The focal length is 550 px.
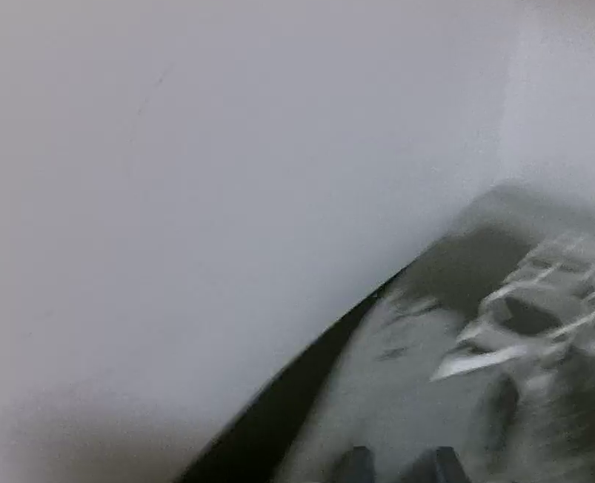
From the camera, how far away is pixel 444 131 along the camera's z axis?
28.9 cm

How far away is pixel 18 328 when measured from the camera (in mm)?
122

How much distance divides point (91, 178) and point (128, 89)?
2.4cm

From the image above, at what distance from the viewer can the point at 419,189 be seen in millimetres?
280

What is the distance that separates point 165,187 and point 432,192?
0.579ft

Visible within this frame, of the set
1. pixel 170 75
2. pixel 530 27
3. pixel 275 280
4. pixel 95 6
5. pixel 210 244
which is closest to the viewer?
pixel 95 6

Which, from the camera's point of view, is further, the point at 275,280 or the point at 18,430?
the point at 275,280

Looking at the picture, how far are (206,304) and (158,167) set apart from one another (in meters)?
0.049

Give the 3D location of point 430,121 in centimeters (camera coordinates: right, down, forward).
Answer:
(6.5, -6.2, 27.3)

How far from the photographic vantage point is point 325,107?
0.667 ft

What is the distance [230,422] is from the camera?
0.197m

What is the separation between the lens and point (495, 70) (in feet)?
1.076

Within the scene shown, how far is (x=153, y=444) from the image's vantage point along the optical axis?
0.169 meters

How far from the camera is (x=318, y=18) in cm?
18.7

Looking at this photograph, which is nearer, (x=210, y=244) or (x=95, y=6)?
(x=95, y=6)

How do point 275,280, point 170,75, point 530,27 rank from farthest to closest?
point 530,27
point 275,280
point 170,75

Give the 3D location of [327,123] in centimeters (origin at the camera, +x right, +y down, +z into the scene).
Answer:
(1.0, -4.4, 20.6)

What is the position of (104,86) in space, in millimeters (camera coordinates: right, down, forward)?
(-48, -39, 129)

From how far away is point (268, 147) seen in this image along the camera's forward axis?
7.25 inches

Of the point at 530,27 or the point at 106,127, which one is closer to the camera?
the point at 106,127

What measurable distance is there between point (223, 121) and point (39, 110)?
0.061 m

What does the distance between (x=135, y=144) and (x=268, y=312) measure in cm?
8.9

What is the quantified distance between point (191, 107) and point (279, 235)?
0.063 metres
